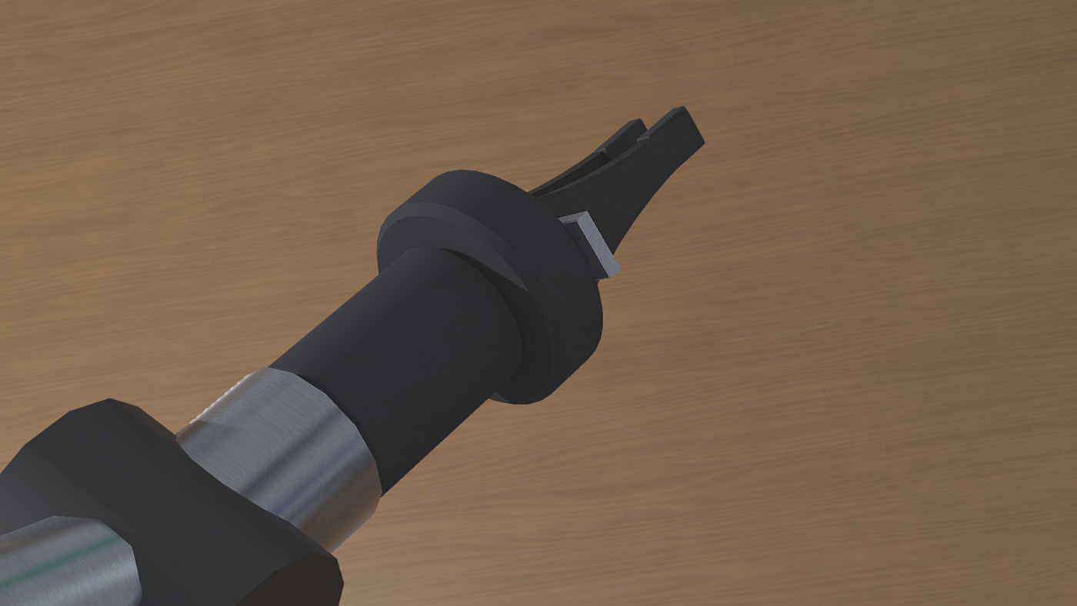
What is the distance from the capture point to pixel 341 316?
700mm

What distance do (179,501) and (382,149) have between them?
117.7cm

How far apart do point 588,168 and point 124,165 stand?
3.608 ft

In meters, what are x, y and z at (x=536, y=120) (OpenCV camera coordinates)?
(-0.002, -0.147, 1.774)

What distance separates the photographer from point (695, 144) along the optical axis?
791mm

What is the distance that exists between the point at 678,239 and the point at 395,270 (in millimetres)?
1007

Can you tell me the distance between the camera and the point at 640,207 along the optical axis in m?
0.768

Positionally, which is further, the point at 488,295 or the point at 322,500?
the point at 488,295

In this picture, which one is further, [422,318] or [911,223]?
[911,223]

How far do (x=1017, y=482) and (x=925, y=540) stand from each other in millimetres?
79

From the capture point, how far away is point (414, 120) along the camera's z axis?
1795 mm

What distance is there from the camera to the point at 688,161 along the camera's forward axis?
1.734 meters

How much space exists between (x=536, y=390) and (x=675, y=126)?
0.378 feet

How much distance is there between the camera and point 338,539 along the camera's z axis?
0.675m

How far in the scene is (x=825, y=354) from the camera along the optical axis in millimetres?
1652

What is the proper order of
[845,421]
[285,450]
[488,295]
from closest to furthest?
[285,450] < [488,295] < [845,421]

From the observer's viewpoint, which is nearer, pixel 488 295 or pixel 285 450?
pixel 285 450

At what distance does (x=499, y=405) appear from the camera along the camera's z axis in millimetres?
1686

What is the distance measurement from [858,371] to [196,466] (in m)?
1.053

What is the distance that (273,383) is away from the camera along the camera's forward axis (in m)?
0.673

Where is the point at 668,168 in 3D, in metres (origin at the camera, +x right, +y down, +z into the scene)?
(0.046, -0.048, 0.780)

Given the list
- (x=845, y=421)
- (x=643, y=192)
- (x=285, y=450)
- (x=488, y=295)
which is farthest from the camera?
(x=845, y=421)

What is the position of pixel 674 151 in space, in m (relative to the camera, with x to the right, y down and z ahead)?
(0.048, -0.054, 0.783)
